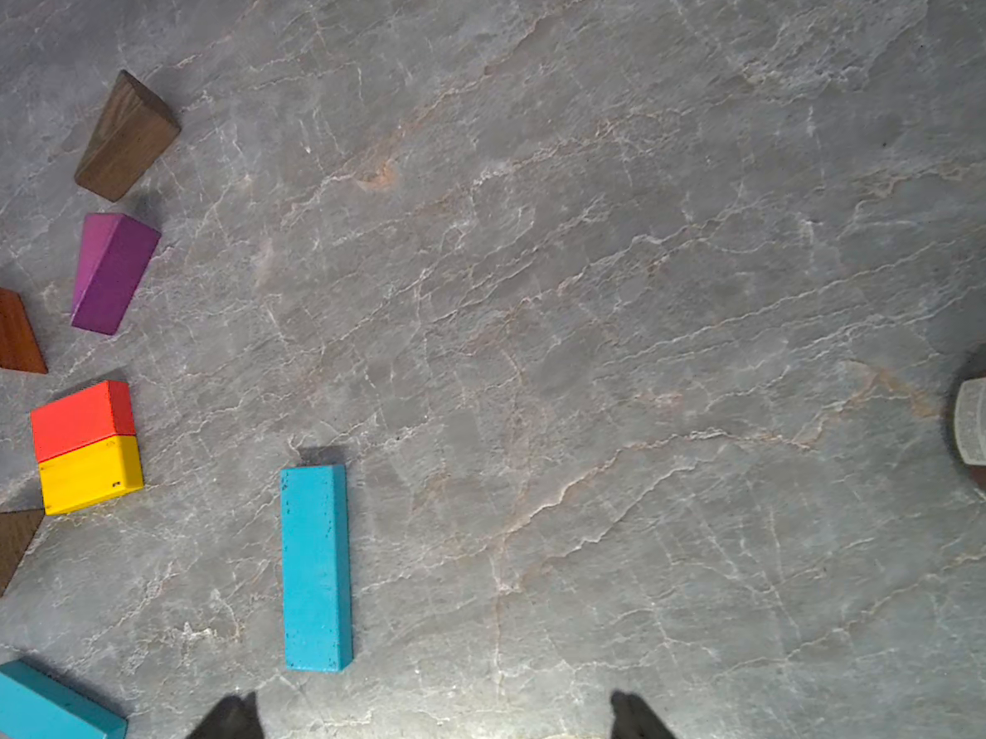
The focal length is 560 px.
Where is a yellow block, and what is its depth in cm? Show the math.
Position in the image: (96, 473)
Edge pixels: (42, 490), (139, 458)
Apparent size = √((139 − 42)² + (490 − 458)²) = 102 px
Real size ≈ 6.0 cm
Distance from the camera = focal length × real size ÷ apparent size = 560 × 6.0 ÷ 102 = 32.9 cm
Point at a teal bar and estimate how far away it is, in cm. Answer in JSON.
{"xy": [35, 711], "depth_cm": 31.2}
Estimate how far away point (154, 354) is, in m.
0.320
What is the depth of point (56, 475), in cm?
31.7
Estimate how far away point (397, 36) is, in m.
0.289
